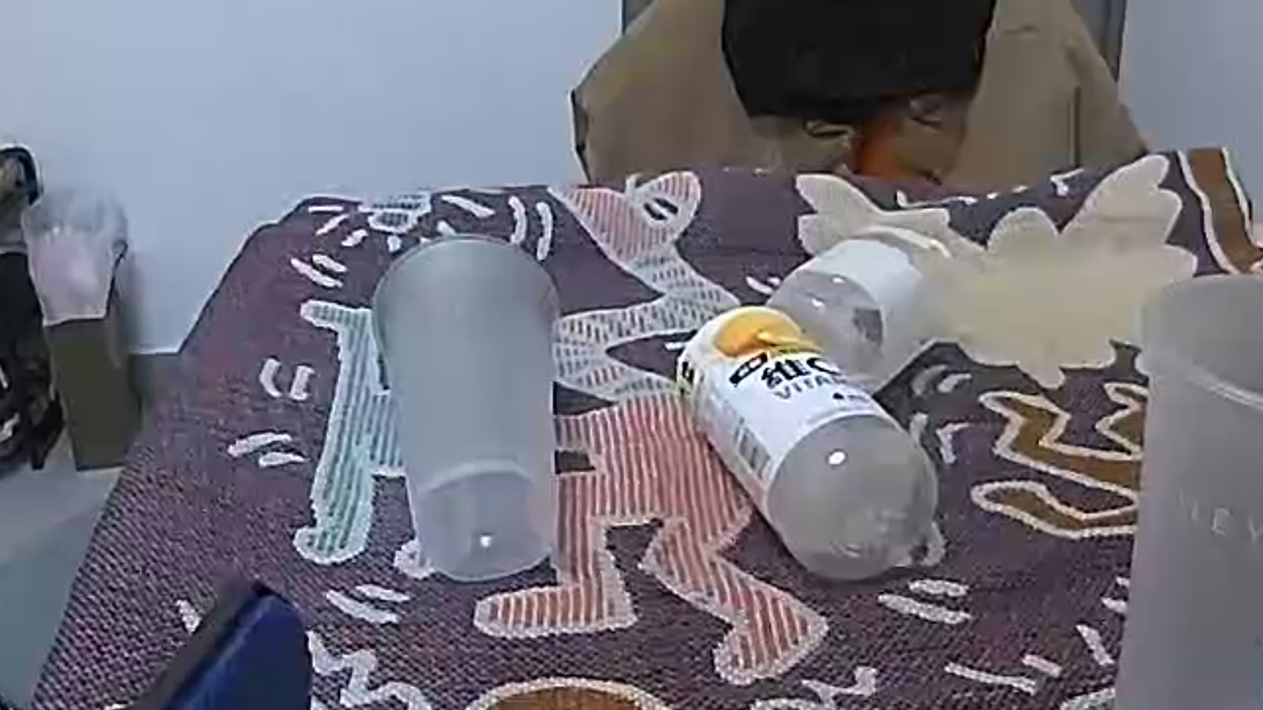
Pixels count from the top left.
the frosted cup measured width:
6.6cm
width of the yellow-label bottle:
6.0cm
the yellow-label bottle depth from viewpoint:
44.7cm
